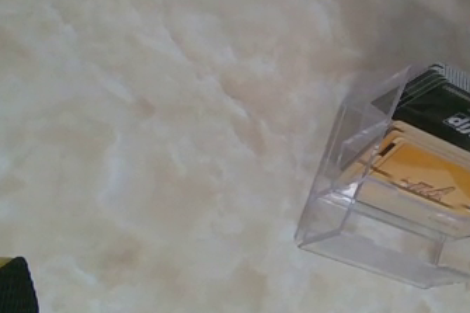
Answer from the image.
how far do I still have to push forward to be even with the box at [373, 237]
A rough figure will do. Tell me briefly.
It's 212 mm.
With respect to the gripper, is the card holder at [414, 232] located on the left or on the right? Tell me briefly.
Should be right.
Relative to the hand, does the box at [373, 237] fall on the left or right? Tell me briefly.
Right, as far as I can tell.
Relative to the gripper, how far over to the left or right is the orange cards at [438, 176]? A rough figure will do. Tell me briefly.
That's 78 mm right.
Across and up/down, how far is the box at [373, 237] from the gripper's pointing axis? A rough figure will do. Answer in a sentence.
It's 46 mm right and 174 mm down in the gripper's frame.
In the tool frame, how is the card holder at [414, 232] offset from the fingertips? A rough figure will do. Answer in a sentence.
Move the gripper 75 mm right, 178 mm down and 221 mm forward.
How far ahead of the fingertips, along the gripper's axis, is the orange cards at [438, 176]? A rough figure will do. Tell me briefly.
Approx. 196 mm.
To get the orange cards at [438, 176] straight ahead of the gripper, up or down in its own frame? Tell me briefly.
It's down in the gripper's frame.
